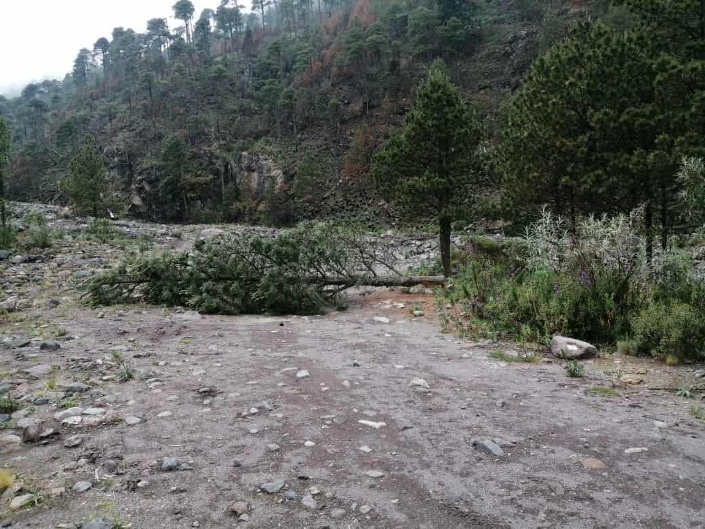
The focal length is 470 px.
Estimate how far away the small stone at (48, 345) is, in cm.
609.4
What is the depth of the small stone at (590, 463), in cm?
309.8
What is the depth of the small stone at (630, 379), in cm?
508.2
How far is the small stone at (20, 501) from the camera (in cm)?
265.2
